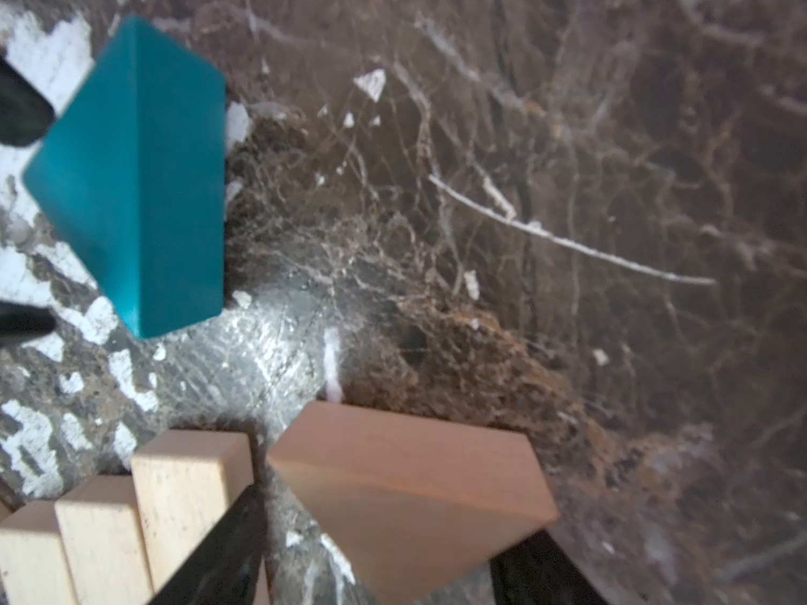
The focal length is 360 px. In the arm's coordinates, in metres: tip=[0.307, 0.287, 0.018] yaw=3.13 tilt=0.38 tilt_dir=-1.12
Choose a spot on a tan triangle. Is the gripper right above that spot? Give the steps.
Tan triangle: pixel (408, 467)
Spot straight below the gripper: (375, 507)
Error right in the image ≈ 0.010 m
Error up in the image ≈ 0.021 m
Image right, in the arm's axes = (cos(yaw), sin(yaw)) = (cos(3.13), sin(3.13)) = (-1.000, 0.012)
Image up, in the arm's axes = (-sin(yaw), cos(yaw)) = (-0.012, -1.000)
Move = error right · image right + error up · image up = 0.010 · (-1.000, 0.012) + 0.021 · (-0.012, -1.000) = (-0.010, -0.021) m
Target = tip + move = (0.307, 0.287) + (-0.010, -0.021) = (0.297, 0.266) m
Length of the move = √((-0.010)² + (-0.021)²) = 0.023 m
Lined up (within 0.02 m)? 0.023 ≥ 0.02, so no
